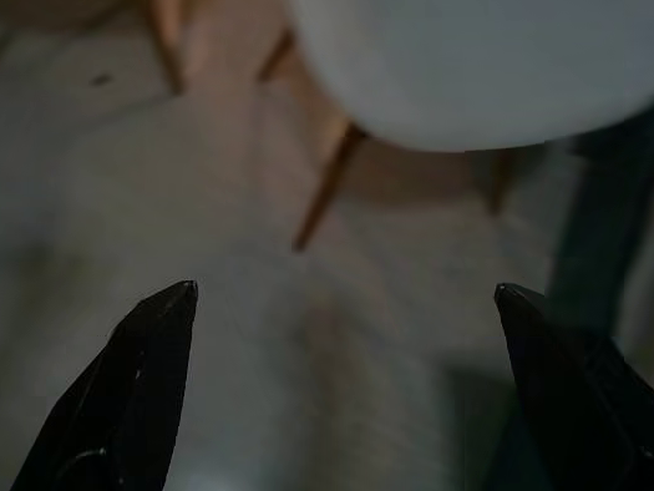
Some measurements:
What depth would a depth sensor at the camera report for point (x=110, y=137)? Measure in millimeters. 863 millimeters
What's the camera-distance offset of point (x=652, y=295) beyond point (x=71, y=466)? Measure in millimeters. 523 millimeters
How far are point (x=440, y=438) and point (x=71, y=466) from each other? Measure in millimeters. 826 millimeters
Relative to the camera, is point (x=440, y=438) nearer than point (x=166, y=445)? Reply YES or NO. NO
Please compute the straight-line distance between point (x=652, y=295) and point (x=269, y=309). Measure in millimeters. 513 millimeters
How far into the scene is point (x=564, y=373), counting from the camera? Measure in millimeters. 83 millimeters
